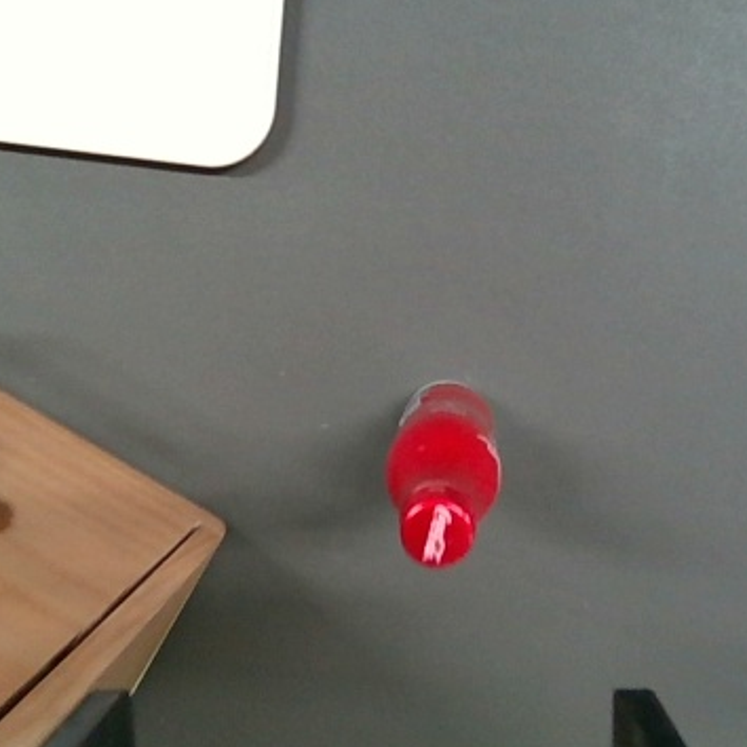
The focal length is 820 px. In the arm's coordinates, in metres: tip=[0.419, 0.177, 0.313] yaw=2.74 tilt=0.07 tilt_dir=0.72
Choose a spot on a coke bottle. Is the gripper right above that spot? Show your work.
Coke bottle: at (444, 473)
Spot straight below the gripper: (407, 471)
Gap right in the image ≈ 0.015 m
Gap up in the image ≈ 0.000 m
Image right, in the arm's axes = (cos(yaw), sin(yaw)) = (cos(2.74), sin(2.74)) = (-0.920, 0.391)
Image up, in the arm's axes = (-sin(yaw), cos(yaw)) = (-0.391, -0.920)
Move = gap right × image right + gap up × image up = 0.015 × (-0.920, 0.391) + 0.000 × (-0.391, -0.920) = (-0.014, 0.006) m
New position = tip + move = (0.419, 0.177) + (-0.014, 0.006) = (0.405, 0.183) m
Length of the move = √((-0.014)² + 0.006²) = 0.015 m
Lined up (within 0.02 m)? 0.015 < 0.02, so yes
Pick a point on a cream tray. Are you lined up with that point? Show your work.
Cream tray: at (5, 26)
Spot straight below the gripper: (407, 471)
Gap right in the image ≈ -0.217 m
Gap up in the image ≈ 0.216 m
Image right, in the arm's axes = (cos(yaw), sin(yaw)) = (cos(2.74), sin(2.74)) = (-0.920, 0.391)
Image up, in the arm's axes = (-sin(yaw), cos(yaw)) = (-0.391, -0.920)
Move = gap right × image right + gap up × image up = -0.217 × (-0.920, 0.391) + 0.216 × (-0.391, -0.920) = (0.115, -0.284) m
New position = tip + move = (0.419, 0.177) + (0.115, -0.284) = (0.534, -0.107) m
Length of the move = √(0.115² + (-0.284)²) = 0.306 m
Lined up (within 0.02 m)? 0.306 ≥ 0.02, so no
